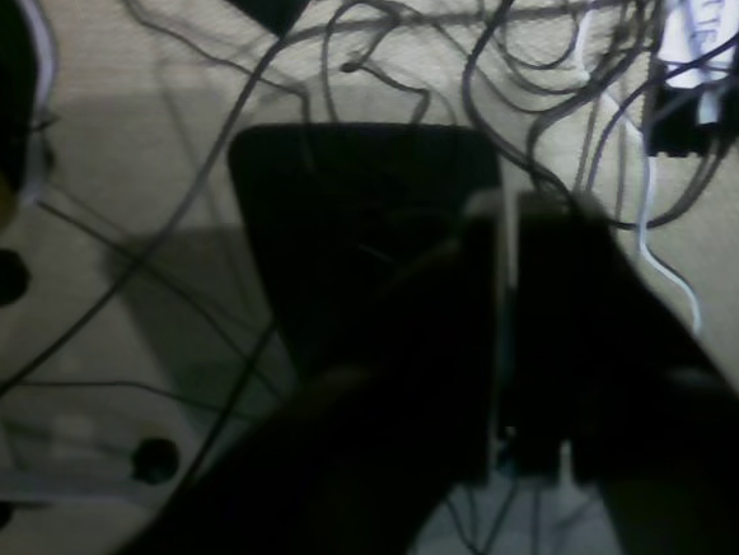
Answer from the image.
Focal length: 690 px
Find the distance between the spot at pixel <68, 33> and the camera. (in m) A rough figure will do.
It's about 0.72 metres away.

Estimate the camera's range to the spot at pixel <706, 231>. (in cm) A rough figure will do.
Estimated at 70 centimetres.

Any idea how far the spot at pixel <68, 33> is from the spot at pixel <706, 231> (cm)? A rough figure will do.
About 66 centimetres.

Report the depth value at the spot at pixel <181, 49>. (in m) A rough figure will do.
0.70 metres.

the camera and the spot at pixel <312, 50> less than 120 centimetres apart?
Yes

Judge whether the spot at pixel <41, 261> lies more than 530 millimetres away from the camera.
Yes

